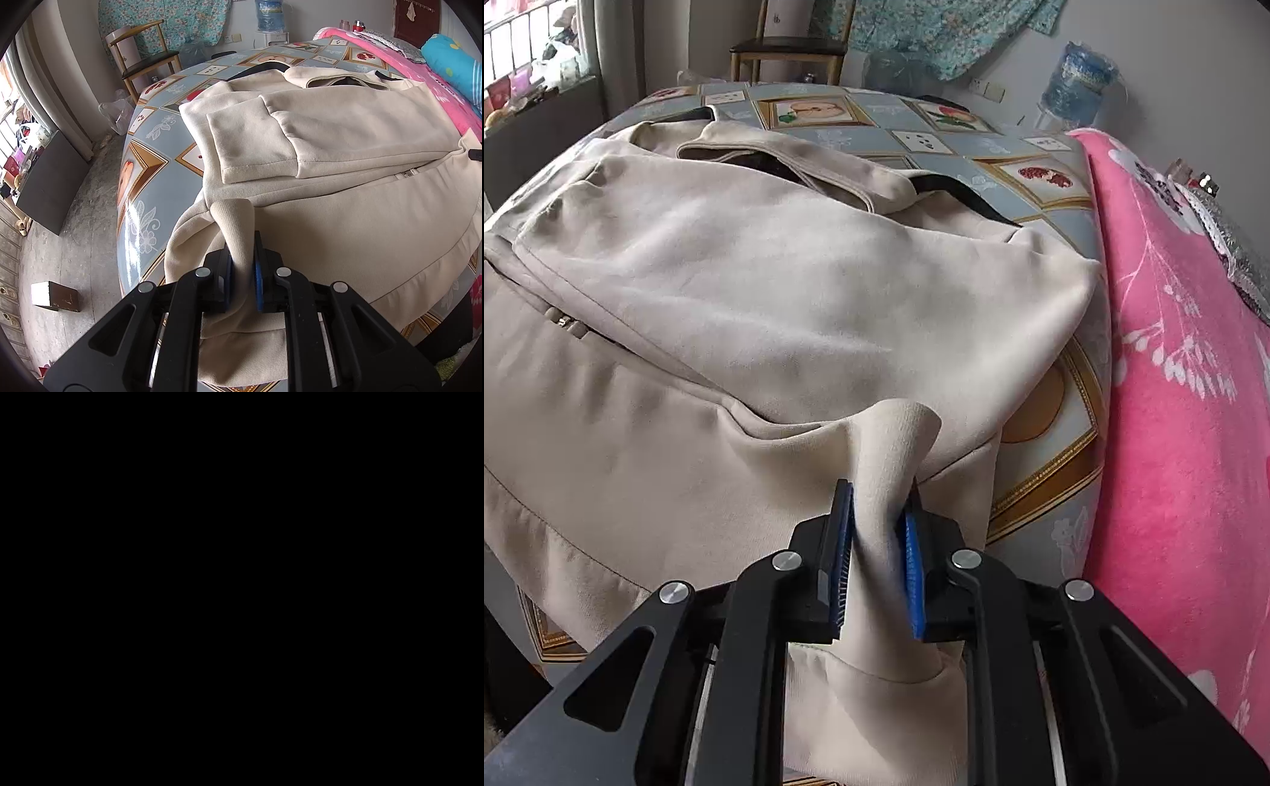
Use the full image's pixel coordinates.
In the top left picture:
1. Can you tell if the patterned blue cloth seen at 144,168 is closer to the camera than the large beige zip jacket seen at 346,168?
no
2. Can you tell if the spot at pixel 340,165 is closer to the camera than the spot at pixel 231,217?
no
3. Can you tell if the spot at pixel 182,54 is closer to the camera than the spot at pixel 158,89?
no
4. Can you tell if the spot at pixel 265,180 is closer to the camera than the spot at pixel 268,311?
no
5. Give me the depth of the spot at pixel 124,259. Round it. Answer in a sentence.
The depth is 15 cm.
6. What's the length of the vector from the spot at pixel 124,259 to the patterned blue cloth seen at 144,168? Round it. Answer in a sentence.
That's roughly 11 cm.
